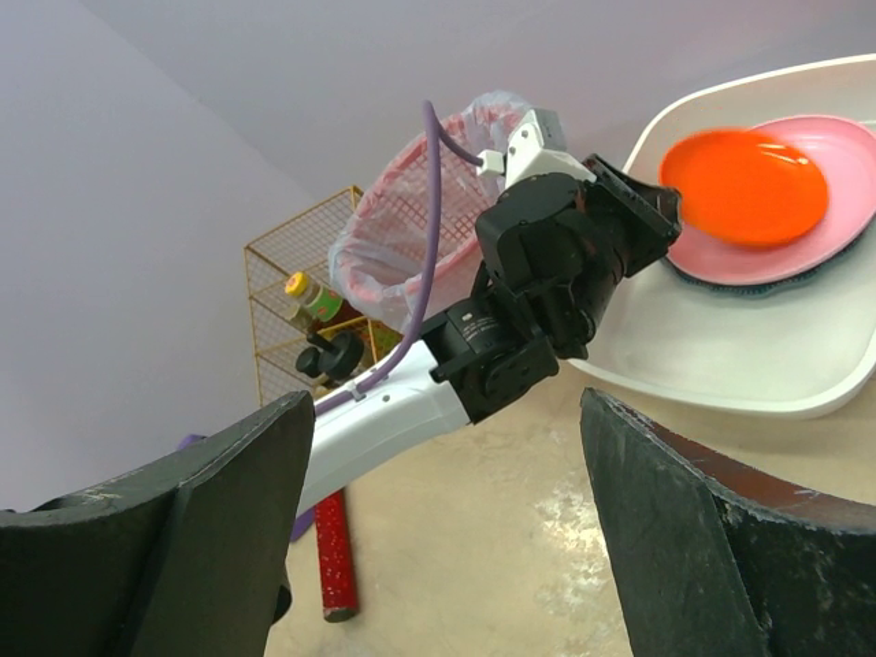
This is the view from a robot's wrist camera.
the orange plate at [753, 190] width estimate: 159 millimeters.
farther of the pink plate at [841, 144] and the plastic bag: The plastic bag.
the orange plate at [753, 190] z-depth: 536 millimeters.
